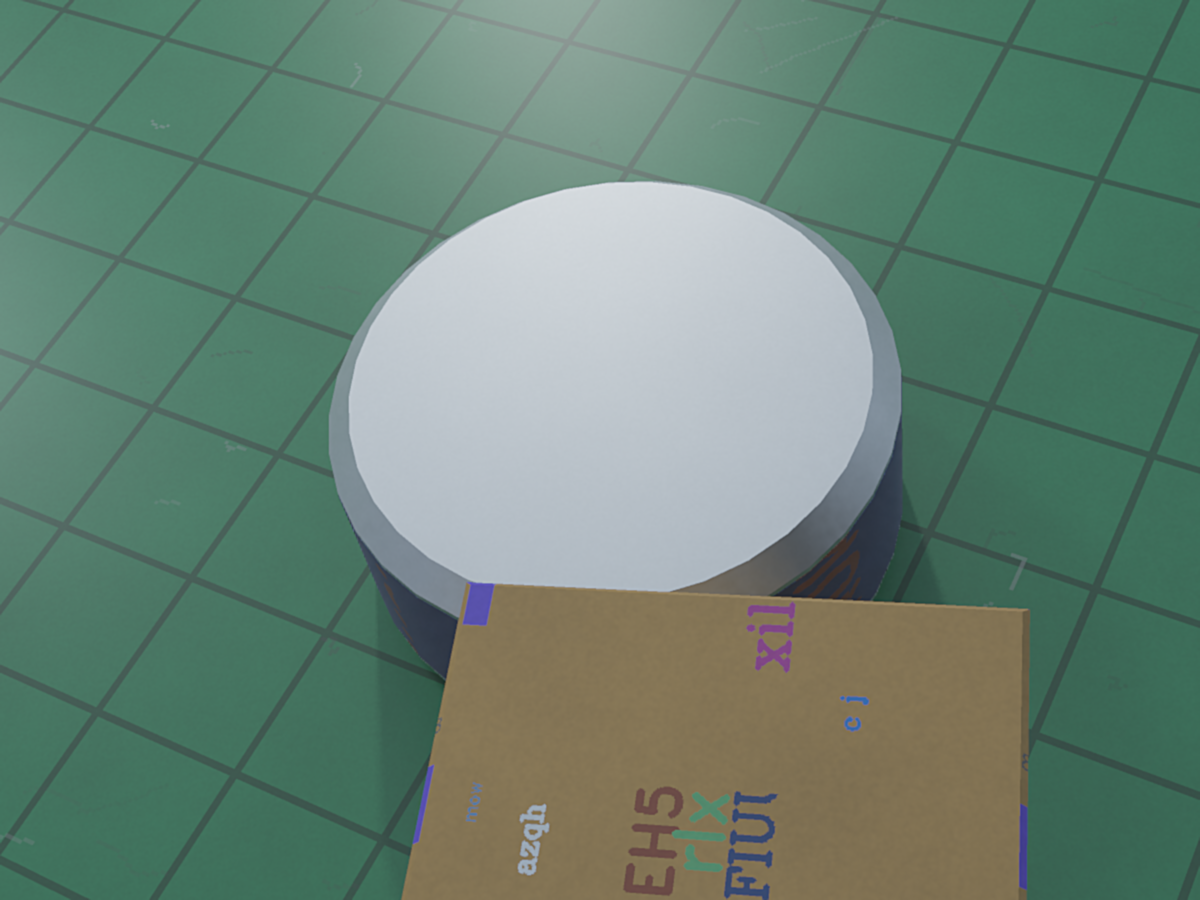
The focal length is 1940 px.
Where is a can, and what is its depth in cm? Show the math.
Location: (621, 409)
Opposite edges: (332, 466), (898, 362)
Size in pixels = sqrt((898 - 332)**2 + (466 - 362)**2) = 575 px
Real size ~ 8.4 cm
Depth = focal length * real size / size in pixels = 1940 * 8.4 / 575 = 28.3 cm
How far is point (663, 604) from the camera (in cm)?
21.4
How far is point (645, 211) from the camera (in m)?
0.30
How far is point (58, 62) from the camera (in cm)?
39.3
